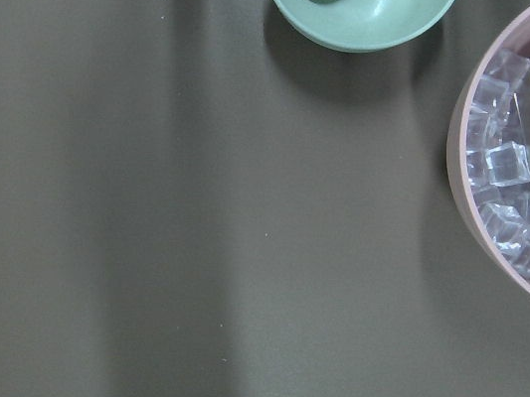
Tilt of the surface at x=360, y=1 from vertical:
87 deg
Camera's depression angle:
90 deg
